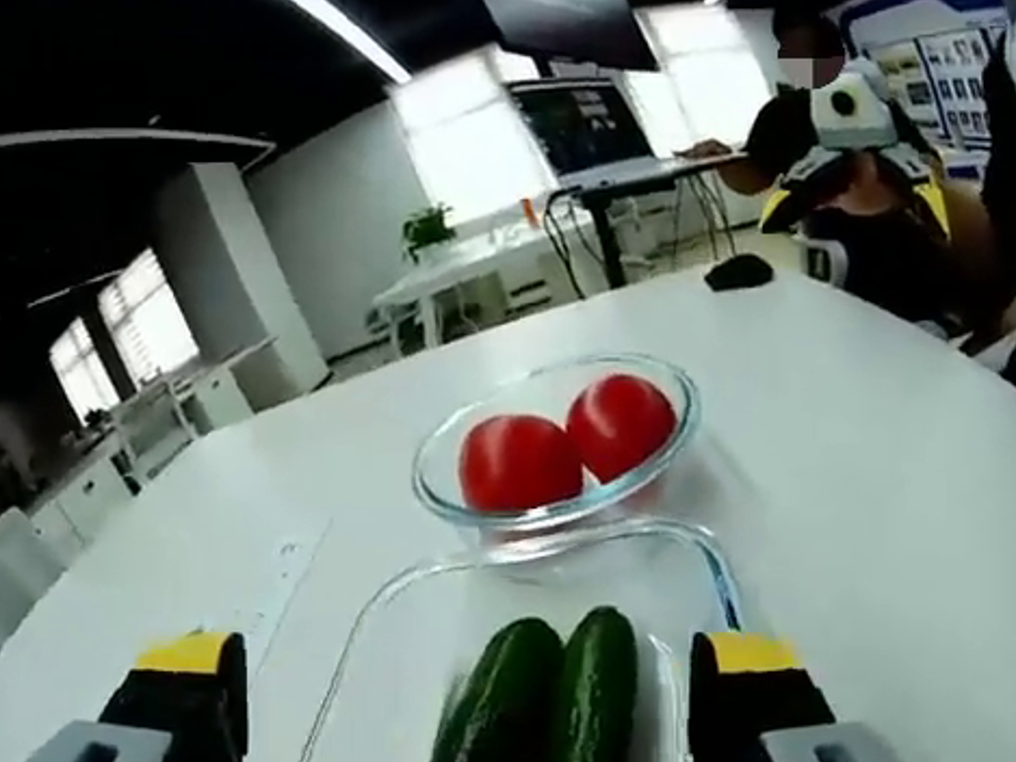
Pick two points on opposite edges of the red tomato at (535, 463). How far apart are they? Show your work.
Actual span: about 6.6 cm
Edge pixels: (460, 463), (581, 463)
Apparent span = 581 - 460 = 121 px
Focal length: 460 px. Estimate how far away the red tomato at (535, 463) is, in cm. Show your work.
Depth = focal length * actual span / apparent span = 460 * 6.6 / 121 = 25.1 cm
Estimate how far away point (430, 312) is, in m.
2.101
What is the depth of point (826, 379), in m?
0.270
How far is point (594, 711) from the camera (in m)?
0.123
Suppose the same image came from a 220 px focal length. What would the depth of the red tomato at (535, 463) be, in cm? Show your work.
Depth = focal length * actual span / apparent span = 220 * 6.6 / 121 = 12.0 cm
